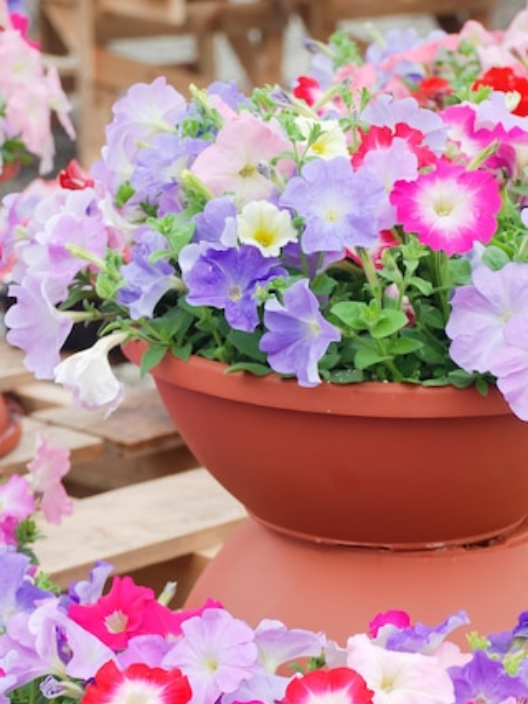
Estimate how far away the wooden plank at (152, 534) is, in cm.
205.9
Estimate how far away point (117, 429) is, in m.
2.464
